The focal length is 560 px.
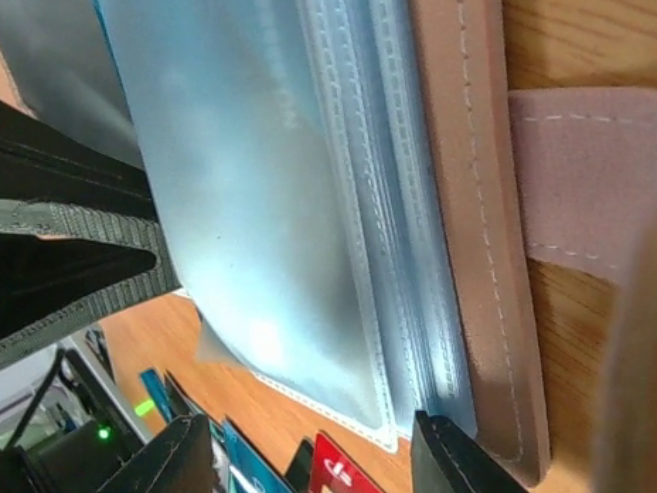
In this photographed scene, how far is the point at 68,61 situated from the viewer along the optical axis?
13.1 centimetres

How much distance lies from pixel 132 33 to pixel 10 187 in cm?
4.2

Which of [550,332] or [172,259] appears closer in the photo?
[550,332]

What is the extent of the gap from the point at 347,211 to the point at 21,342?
9.5cm

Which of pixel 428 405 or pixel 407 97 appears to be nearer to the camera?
pixel 407 97

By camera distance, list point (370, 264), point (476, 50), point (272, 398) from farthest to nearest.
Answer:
point (272, 398)
point (370, 264)
point (476, 50)

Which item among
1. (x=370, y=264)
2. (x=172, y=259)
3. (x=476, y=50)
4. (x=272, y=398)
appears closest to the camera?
(x=476, y=50)

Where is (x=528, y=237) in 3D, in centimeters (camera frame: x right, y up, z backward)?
(2.6, 0.1, -7.2)

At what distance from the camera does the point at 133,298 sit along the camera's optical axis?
13.2cm

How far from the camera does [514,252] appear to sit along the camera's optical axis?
0.072m

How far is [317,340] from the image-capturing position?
97 millimetres

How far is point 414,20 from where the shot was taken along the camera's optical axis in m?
0.065

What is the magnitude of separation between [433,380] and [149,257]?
76 millimetres

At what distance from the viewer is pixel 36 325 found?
128 mm

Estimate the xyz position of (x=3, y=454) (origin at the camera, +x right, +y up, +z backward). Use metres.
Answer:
(-0.251, -0.160, -0.416)

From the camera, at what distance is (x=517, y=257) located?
0.073 meters

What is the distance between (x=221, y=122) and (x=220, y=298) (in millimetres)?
35

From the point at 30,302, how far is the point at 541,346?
11.7cm

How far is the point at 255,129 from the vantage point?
84 mm

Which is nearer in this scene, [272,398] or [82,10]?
[82,10]

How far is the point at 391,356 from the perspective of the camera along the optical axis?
9.0 cm

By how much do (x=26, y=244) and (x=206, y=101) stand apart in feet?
0.284

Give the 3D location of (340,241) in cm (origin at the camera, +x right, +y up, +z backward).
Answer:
(0.2, 0.1, -8.4)
